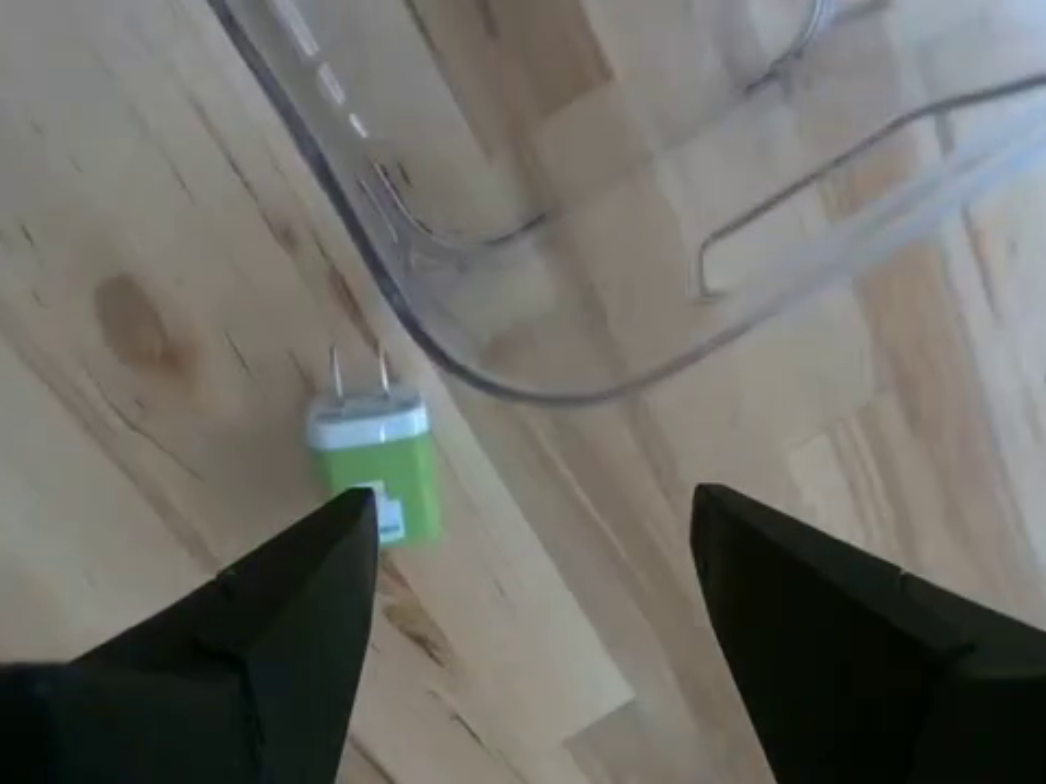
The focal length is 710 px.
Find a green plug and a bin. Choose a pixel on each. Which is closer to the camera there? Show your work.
Green plug: at (367, 461), depth ≈ 18.4 cm
Bin: at (686, 258), depth ≈ 22.2 cm
Compare the depths: 18.4 < 22.2
Closer: green plug
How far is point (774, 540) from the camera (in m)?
0.085
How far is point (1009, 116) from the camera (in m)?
0.230
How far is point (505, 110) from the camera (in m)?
0.200
